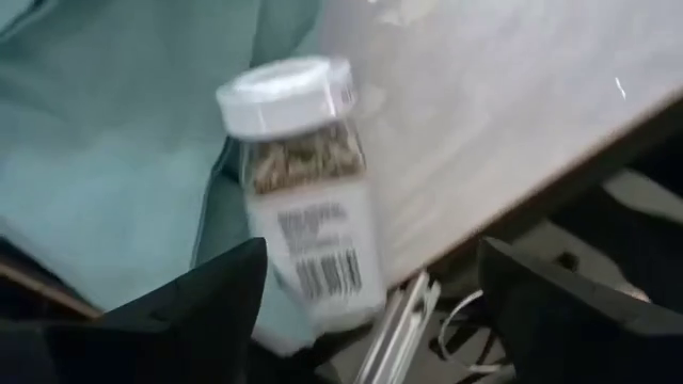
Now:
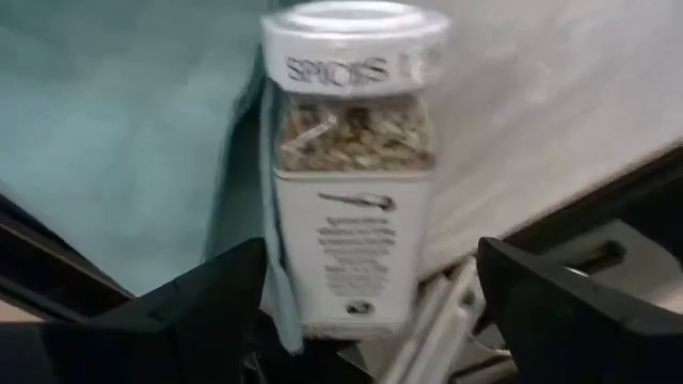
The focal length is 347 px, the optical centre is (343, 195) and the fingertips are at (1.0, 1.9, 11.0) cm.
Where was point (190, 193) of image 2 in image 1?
[176, 230]
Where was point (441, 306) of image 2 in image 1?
[399, 314]
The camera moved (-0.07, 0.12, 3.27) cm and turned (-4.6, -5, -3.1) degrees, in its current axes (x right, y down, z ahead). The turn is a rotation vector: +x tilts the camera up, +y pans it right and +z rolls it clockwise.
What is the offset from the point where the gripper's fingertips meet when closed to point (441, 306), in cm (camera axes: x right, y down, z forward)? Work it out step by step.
Same point in image 1: (399, 314)
Lens distortion: small
Without the rotation = (399, 314) rotated by (4.6, 5, 3.1) degrees = (423, 289)
Shift in x = 423 - 441 = -18 px
Pixels from centre = 423 - 343 = 80 px
Depth = (focal length * move right - pixels from centre * move ahead) / shift = (347 * (-0.07) - 80 * 3.27) / (-18) = (-24.29 - 261.6) / (-18) = -285.89 / (-18) = 15.9 cm
Right of the camera = (x - centre x) * depth / focal length = (441 - 343) * 15.9 / 347 = 4.5 cm
Down from the camera = (y - centre y) * depth / focal length = (306 - 195) * 15.9 / 347 = 5.1 cm
From the fingertips = (right, down, depth) - fingertips = (4.5, 5.1, 15.9) - (1.0, 1.9, 11.0) = (3.5, 3.2, 4.9) cm
Would closing now pinch that exact spot? no
